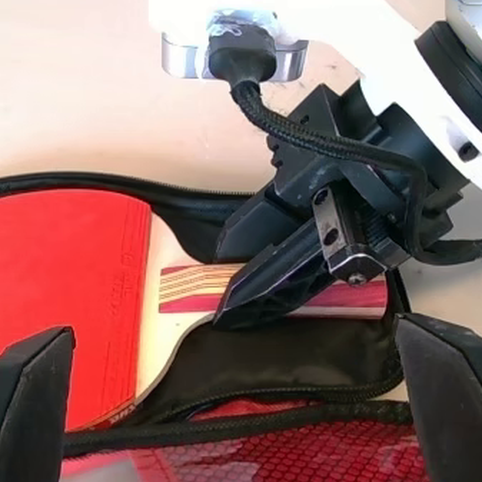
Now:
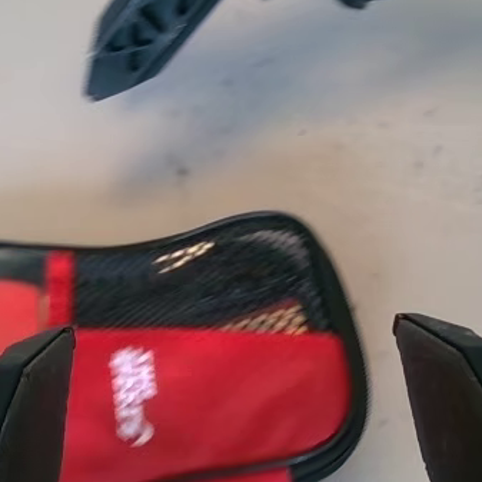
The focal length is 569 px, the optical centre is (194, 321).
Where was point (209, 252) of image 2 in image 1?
hidden
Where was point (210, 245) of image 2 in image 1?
hidden
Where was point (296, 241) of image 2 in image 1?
hidden
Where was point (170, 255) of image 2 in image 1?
hidden
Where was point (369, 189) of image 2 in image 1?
hidden
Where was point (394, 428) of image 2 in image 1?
hidden
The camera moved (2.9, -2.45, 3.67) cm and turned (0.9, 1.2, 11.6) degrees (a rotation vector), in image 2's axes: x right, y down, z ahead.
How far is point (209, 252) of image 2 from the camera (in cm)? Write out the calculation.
In image 1: hidden, so can't triangulate
Estimated depth ≈ 25.7 cm
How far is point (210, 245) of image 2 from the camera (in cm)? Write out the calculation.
In image 1: hidden, so can't triangulate
Estimated depth ≈ 25.9 cm
